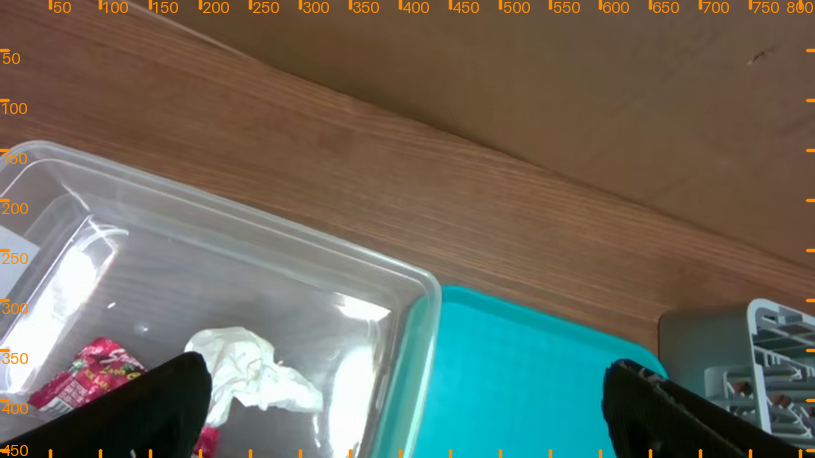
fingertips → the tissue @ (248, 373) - 10.3 inches.
